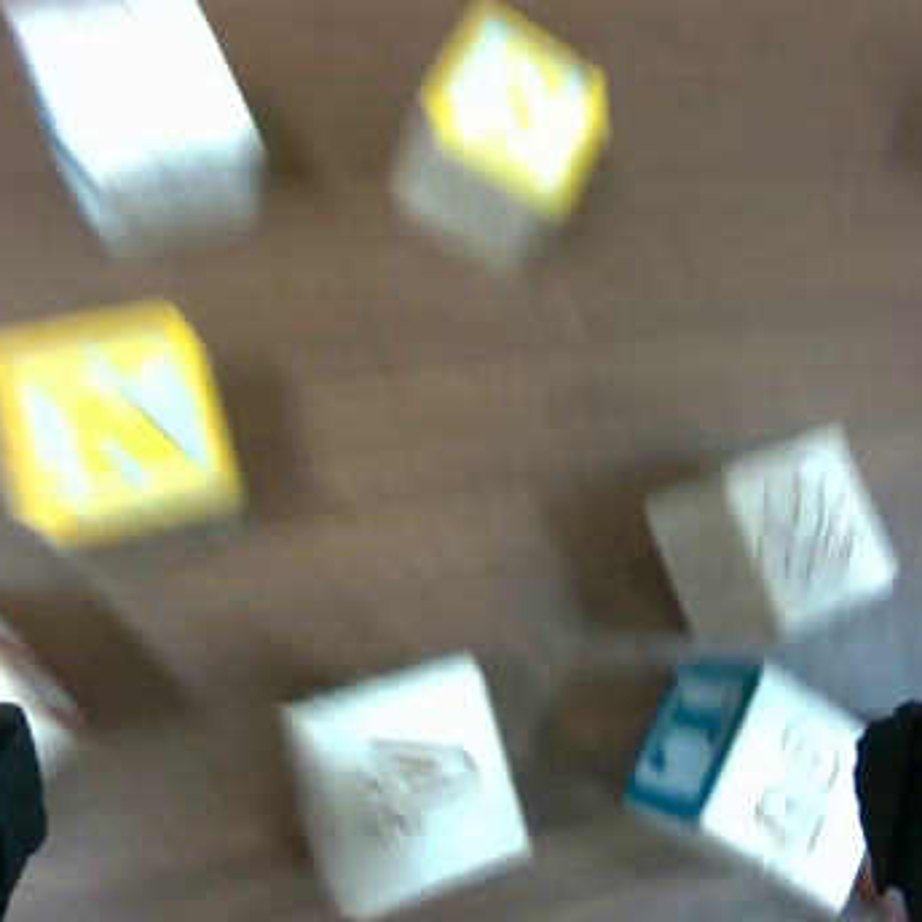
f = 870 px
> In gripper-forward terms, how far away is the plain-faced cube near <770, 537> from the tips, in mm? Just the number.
62
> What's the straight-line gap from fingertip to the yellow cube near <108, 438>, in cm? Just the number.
7.0
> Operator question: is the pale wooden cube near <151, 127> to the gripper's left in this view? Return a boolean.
True
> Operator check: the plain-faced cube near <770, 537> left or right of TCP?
right
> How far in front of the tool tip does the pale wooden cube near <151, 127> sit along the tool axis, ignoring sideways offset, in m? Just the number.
0.082
